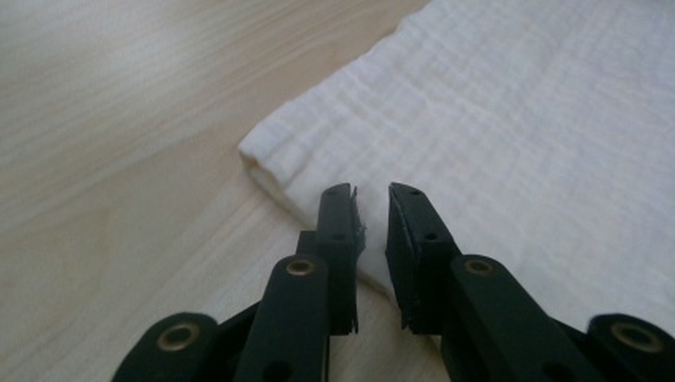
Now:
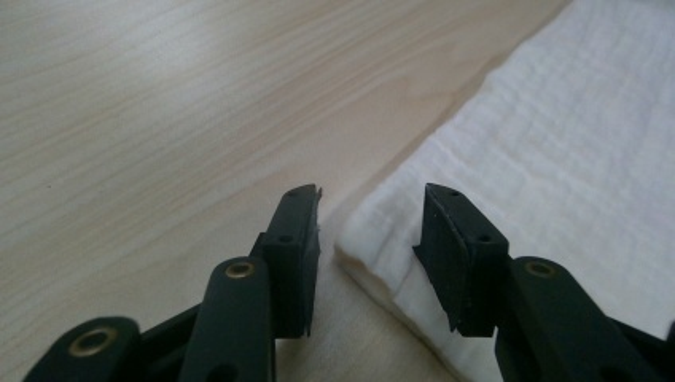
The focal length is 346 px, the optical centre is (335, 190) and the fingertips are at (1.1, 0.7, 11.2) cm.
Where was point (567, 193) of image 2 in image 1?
[462, 114]
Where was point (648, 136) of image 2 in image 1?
[547, 73]
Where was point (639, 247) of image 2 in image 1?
[520, 158]
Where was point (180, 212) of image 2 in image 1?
[104, 170]
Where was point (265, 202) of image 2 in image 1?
[189, 158]
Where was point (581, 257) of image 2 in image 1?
[468, 163]
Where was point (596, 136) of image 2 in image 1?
[497, 70]
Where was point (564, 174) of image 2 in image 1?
[462, 99]
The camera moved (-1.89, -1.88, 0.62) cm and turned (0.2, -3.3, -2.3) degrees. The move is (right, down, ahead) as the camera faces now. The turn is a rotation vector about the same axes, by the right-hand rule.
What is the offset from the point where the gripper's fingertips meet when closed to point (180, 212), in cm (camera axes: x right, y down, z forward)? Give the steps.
Same point in image 1: (104, 170)
Lens distortion: small
Corrected for the turn = (104, 170) rotated by (-0.2, 3.3, 2.3) degrees = (133, 163)
Parallax in y = 163 - 212 = -49 px
Pixels from centre = 163 - 190 = -27 px
Depth = (focal length * move down - pixels from centre * move ahead) / parallax = (346 * (-1.88) - (-27) * 0.62) / (-49) = (-650.48 - (-16.74)) / (-49) = -633.74 / (-49) = 12.9 cm
Right of the camera = (x - centre x) * depth / focal length = (180 - 335) * 12.9 / 346 = -5.8 cm
Down from the camera = (y - centre y) * depth / focal length = (212 - 190) * 12.9 / 346 = 0.8 cm
Offset = (right, down, depth) - fingertips = (-5.8, 0.8, 12.9) - (1.1, 0.7, 11.2) = (-6.9, 0.1, 1.7) cm
Between the fingers? no
